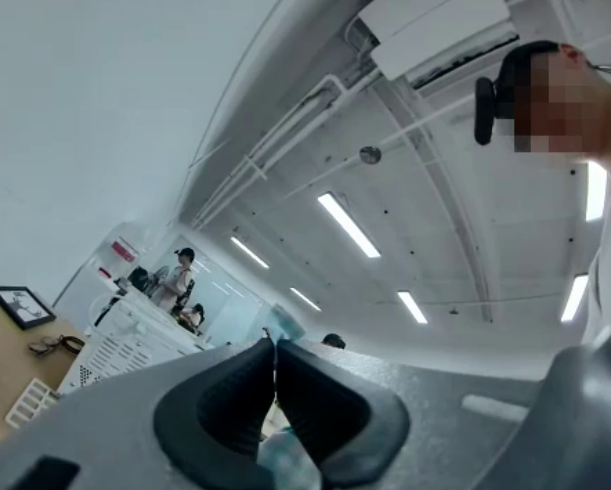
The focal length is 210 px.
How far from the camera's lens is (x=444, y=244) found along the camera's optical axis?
3.242m

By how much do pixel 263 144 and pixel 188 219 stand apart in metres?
3.871

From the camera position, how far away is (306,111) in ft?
5.209

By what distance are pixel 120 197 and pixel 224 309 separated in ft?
16.166

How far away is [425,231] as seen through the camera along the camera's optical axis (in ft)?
10.673

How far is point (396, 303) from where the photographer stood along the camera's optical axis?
550.8cm

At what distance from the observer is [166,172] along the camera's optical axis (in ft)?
4.453

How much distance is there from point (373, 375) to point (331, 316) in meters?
6.658

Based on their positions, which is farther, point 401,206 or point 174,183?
point 401,206

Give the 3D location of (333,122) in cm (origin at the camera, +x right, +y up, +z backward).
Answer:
(40.4, 158.1, -247.9)

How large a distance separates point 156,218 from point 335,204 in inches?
89.40

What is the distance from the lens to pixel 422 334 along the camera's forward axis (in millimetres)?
4916

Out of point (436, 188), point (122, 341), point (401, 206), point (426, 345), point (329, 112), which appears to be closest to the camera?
point (122, 341)

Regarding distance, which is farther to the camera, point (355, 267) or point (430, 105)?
point (355, 267)

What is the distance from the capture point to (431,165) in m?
2.220

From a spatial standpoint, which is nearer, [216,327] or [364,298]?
[216,327]

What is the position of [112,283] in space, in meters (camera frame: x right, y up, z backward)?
(-1.407, -0.304, -1.145)

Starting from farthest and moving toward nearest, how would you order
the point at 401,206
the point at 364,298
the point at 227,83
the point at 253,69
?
the point at 364,298
the point at 401,206
the point at 253,69
the point at 227,83

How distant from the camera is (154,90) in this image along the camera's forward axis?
0.508m

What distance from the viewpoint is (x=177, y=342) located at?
0.362m

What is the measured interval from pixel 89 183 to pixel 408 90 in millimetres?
2411

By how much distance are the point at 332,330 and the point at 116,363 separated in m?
6.297

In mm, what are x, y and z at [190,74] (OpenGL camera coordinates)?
(-445, 696, -608)
